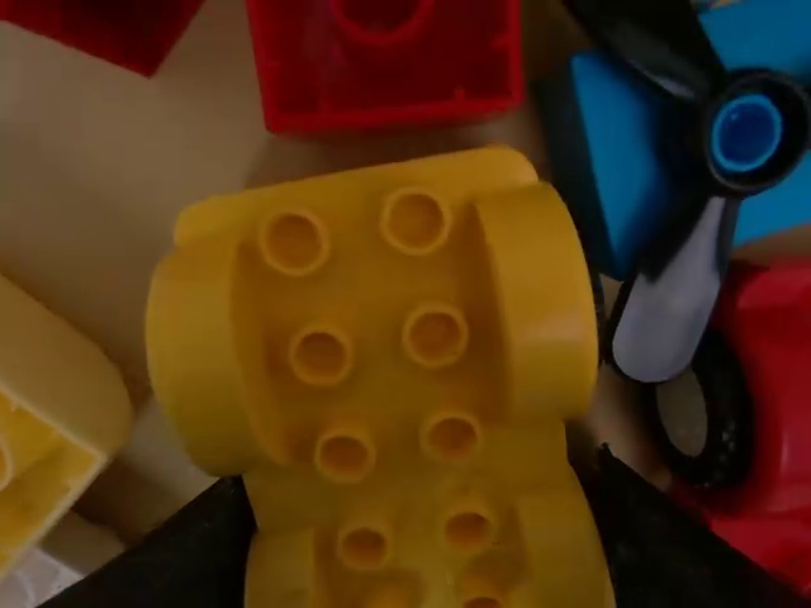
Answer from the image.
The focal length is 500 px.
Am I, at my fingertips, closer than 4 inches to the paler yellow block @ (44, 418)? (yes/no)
yes

